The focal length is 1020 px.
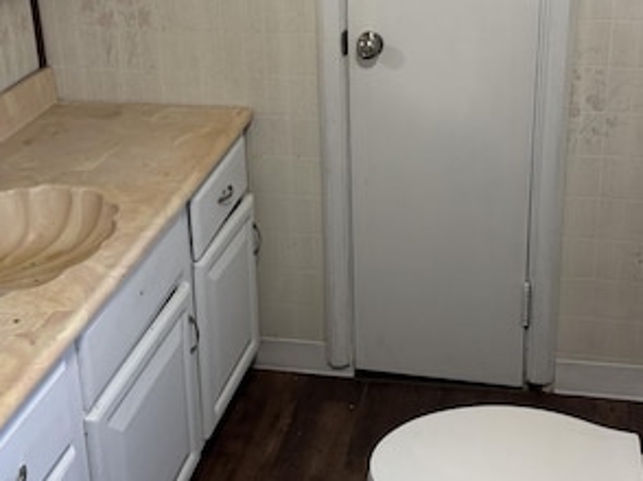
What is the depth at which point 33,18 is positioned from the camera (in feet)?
8.04

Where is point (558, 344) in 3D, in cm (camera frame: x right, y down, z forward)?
(61, 26, 265)

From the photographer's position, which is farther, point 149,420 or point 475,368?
point 475,368

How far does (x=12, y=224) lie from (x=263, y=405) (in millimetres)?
923

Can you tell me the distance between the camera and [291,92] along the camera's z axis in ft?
8.02

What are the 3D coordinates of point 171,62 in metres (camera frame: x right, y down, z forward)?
(-0.37, -0.44, 2.47)

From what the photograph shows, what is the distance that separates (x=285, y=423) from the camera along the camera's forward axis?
262cm

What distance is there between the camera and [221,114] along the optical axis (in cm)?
243

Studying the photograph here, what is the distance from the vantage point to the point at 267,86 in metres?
2.45

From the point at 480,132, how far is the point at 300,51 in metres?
0.47

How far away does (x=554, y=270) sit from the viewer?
2540 millimetres

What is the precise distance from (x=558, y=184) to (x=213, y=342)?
0.89m

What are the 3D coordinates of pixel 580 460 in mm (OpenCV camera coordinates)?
(452, 380, 1832)

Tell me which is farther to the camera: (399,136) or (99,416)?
(399,136)

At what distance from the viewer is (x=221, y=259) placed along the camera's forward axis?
91.9 inches

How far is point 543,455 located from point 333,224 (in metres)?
0.91

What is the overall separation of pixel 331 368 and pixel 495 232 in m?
0.60

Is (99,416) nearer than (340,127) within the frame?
Yes

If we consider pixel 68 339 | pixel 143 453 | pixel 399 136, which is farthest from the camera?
pixel 399 136

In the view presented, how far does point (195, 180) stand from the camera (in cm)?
209

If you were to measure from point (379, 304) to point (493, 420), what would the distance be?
0.77 metres

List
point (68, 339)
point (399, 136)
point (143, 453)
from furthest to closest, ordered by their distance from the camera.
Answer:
point (399, 136) > point (143, 453) > point (68, 339)

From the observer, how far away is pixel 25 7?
240 cm
